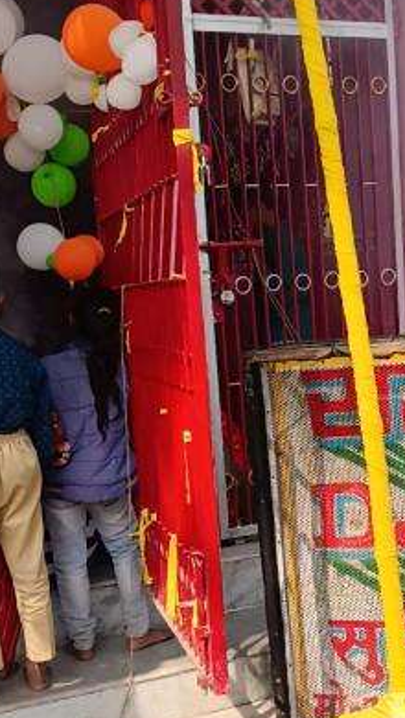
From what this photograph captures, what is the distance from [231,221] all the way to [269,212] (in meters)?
0.23

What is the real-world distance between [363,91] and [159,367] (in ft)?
8.70

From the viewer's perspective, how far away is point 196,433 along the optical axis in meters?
3.76

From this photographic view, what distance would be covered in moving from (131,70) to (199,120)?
5.58 ft

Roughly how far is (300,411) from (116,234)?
5.15 feet

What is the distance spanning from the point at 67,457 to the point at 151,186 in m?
1.17

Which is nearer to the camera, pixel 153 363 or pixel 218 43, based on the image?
pixel 153 363

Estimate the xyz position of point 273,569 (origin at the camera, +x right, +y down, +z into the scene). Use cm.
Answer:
(25, 76, 391)

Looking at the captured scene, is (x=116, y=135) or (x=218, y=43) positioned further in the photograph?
(x=218, y=43)

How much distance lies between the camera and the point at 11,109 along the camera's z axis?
531 centimetres

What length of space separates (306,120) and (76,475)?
2.51 m

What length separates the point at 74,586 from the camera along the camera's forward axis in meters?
4.67

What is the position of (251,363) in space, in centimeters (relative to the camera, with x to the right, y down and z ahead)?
(18, 2, 395)

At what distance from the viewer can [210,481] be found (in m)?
3.68

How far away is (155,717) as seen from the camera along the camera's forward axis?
4381mm

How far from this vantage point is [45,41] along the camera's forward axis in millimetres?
5093

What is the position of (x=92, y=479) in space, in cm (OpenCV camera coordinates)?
(-45, 50, 457)

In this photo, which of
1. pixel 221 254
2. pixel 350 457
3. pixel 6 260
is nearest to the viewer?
pixel 350 457

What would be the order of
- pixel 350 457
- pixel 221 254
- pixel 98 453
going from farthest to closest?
1. pixel 221 254
2. pixel 98 453
3. pixel 350 457

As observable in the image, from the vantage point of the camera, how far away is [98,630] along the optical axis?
5004mm

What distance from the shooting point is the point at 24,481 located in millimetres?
4228

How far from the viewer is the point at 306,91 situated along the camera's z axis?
6.03m

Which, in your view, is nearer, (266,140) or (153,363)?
(153,363)
